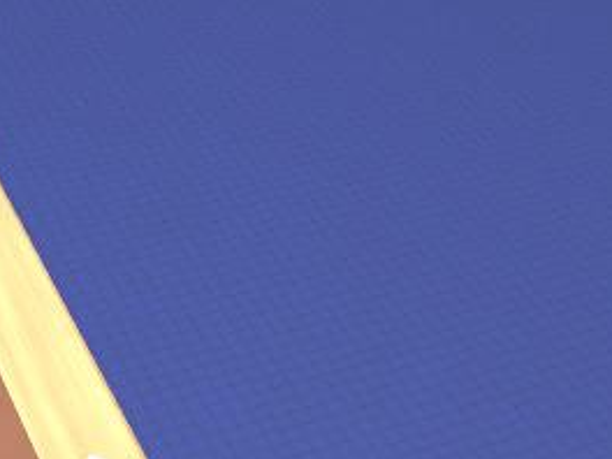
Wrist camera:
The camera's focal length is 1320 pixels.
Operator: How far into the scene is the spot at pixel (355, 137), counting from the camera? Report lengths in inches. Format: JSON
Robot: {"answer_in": 69.2}
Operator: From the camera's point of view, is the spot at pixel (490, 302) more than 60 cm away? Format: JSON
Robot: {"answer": true}
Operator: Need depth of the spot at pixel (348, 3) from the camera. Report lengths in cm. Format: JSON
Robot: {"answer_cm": 205.8}
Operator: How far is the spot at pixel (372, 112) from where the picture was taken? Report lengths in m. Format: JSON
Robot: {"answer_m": 1.812}
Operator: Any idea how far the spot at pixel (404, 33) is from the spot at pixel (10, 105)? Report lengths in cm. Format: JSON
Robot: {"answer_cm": 60.7}
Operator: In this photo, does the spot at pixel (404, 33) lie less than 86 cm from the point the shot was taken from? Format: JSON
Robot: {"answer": false}
